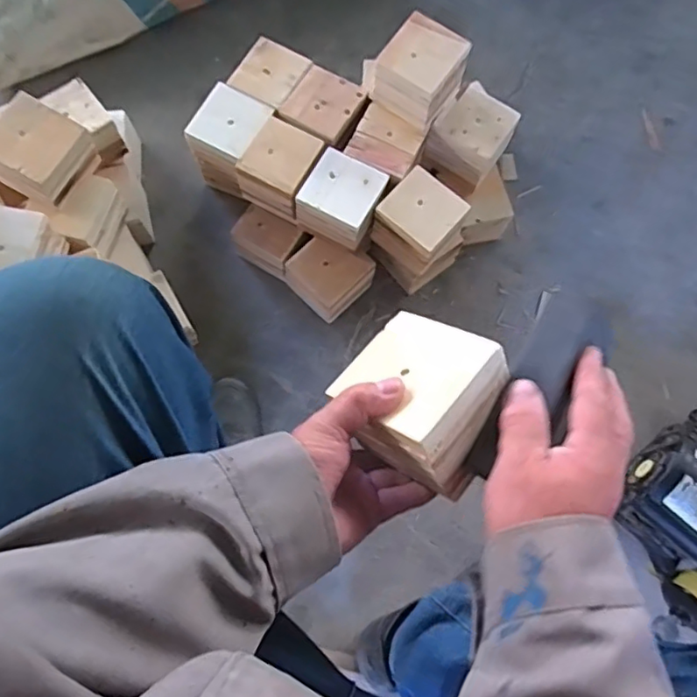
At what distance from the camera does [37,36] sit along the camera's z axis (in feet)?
3.322

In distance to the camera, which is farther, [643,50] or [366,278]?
[643,50]

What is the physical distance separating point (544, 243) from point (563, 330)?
1.841ft

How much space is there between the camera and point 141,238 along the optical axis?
902 millimetres

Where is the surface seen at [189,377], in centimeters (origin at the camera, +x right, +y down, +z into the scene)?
(-11.5, 2.1, 42.9)

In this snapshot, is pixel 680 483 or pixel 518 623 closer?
pixel 518 623

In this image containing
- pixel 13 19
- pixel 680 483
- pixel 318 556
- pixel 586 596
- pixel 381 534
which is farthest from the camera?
pixel 13 19

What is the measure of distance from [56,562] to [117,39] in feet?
3.388

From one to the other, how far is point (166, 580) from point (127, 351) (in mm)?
145

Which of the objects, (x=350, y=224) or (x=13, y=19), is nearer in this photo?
(x=350, y=224)

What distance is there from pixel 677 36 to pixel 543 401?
1051mm

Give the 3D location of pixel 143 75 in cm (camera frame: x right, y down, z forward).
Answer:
(-35.8, -47.6, 103.5)

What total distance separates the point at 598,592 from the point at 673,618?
537mm

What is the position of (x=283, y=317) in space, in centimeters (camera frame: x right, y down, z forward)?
(-9.5, -4.5, 86.8)

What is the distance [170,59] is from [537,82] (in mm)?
644

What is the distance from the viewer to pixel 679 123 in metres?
1.021

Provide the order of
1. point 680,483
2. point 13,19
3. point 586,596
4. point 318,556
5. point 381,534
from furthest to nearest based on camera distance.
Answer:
1. point 13,19
2. point 381,534
3. point 680,483
4. point 318,556
5. point 586,596

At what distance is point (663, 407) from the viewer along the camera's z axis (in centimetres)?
85.5

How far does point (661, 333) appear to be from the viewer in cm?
90.6

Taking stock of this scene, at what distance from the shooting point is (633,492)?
0.759m

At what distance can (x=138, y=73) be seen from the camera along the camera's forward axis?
40.94 inches

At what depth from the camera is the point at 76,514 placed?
0.341m

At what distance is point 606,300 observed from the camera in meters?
0.933
